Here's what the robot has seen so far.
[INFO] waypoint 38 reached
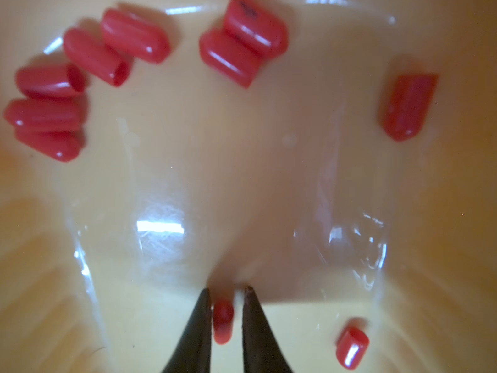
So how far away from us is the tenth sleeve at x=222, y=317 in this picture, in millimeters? 97 millimeters
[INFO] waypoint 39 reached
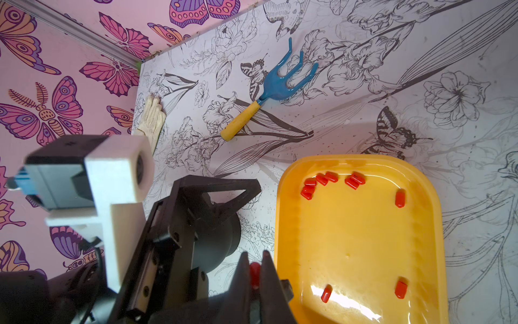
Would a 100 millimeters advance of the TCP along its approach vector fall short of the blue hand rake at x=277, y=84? Yes
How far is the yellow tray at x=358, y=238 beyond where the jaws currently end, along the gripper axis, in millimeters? 117 millimeters
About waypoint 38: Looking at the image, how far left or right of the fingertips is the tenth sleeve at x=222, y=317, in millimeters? Left: 2 millimeters
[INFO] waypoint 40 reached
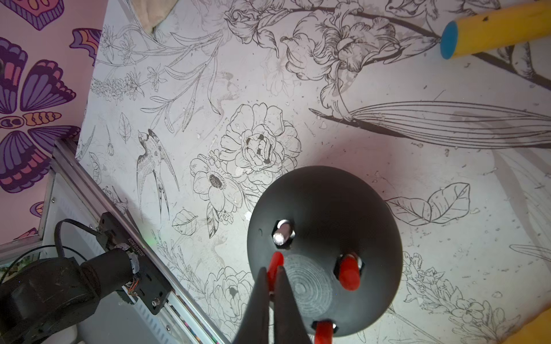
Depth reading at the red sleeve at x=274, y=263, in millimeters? 97 millimeters
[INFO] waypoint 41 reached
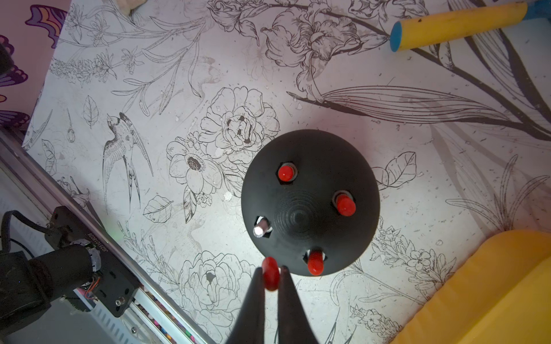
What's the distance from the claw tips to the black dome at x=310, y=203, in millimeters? 48 millimeters
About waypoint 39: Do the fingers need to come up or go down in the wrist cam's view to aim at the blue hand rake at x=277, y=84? Up
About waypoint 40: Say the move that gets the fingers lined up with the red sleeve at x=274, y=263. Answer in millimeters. Right: 2 millimeters, up: 5 millimeters
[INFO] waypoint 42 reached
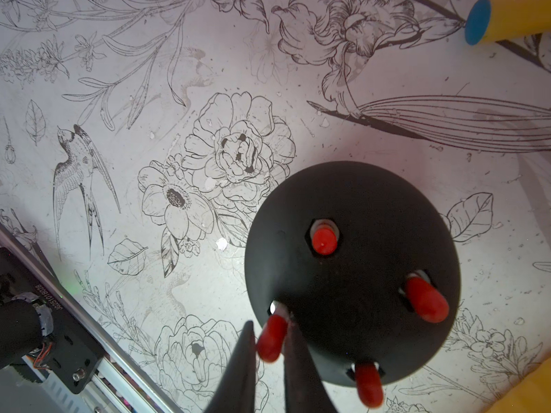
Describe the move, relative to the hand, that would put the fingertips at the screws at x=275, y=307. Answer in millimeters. Right: 2 millimeters, up: 4 millimeters, forward: 10 millimeters
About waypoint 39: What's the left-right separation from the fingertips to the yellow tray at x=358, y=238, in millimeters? Right: 142 millimeters
